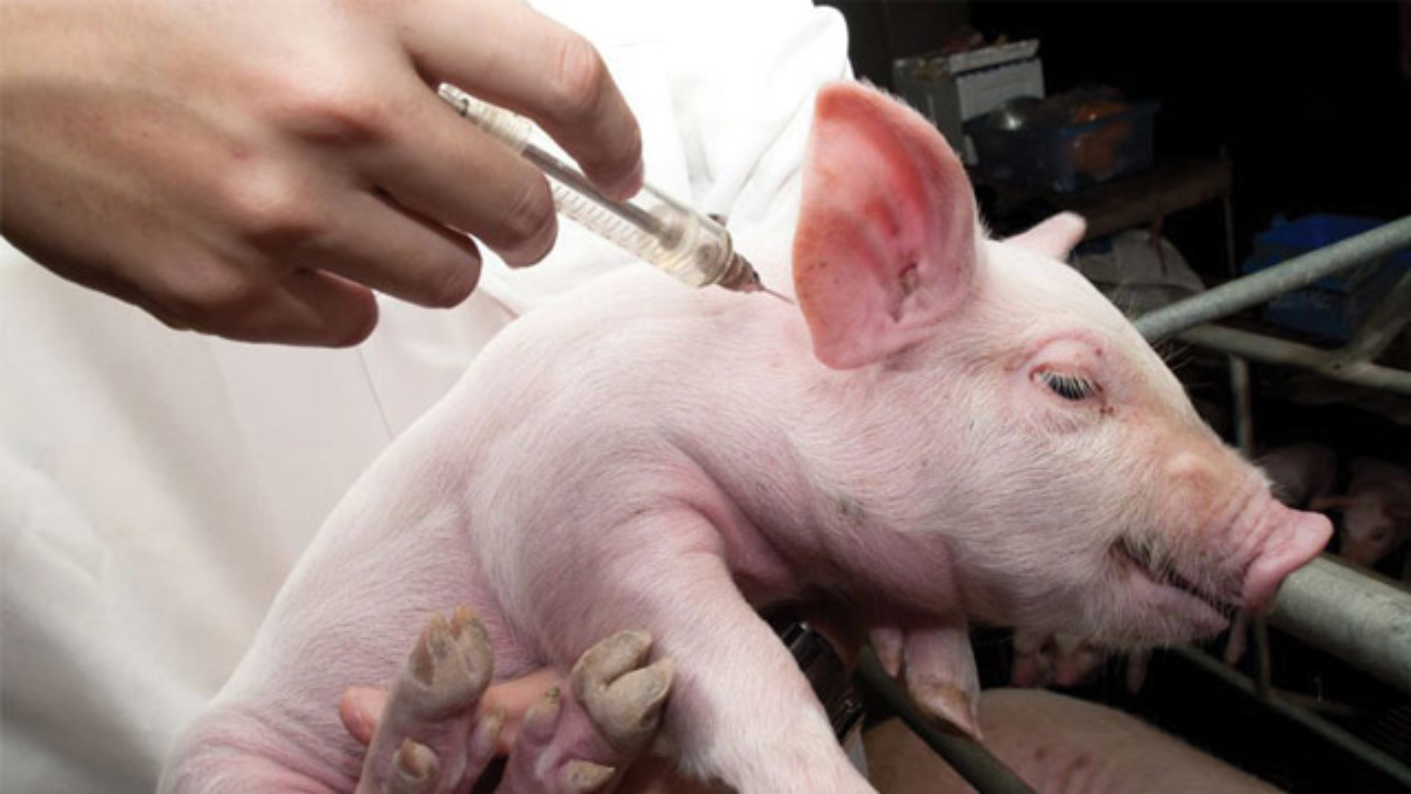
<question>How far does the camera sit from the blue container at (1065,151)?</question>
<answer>~11.0 feet</answer>
